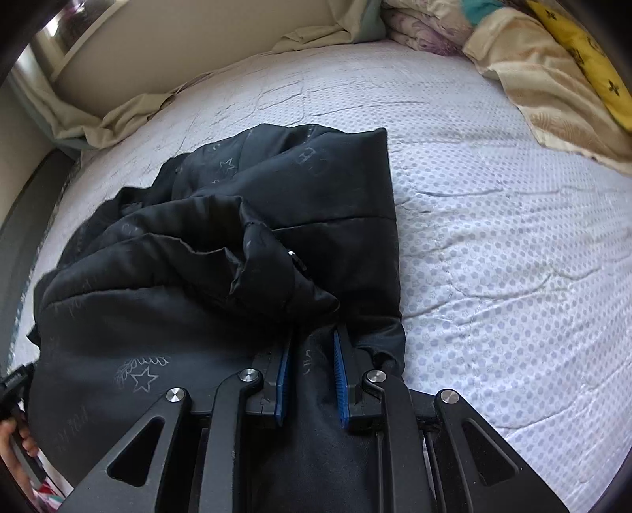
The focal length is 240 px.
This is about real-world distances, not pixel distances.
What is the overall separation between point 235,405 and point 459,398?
0.07 metres

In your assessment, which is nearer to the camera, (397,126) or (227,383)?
(227,383)

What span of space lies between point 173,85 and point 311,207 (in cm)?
91.7

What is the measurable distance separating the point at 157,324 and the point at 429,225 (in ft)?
0.56

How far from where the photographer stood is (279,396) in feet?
0.23

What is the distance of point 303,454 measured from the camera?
0.07 metres

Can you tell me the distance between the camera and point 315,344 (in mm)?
103

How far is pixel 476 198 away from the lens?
5.25 inches

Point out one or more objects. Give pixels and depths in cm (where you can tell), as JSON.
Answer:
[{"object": "jacket", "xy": [276, 189], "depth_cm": 11.9}, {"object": "cream blanket", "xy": [553, 91]}, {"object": "mattress", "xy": [493, 236], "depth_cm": 11.8}]

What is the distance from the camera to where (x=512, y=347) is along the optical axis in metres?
0.09

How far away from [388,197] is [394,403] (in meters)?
0.10

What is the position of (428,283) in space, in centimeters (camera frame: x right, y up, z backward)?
(6.2, -0.6, -12.1)

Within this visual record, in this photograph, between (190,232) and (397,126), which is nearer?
(190,232)

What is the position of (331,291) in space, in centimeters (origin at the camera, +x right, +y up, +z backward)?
(0.9, -0.9, -11.3)

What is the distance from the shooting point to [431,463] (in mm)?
49

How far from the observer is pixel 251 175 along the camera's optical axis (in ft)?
0.42

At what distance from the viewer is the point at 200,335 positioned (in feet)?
0.37

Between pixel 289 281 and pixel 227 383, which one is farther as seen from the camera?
pixel 289 281
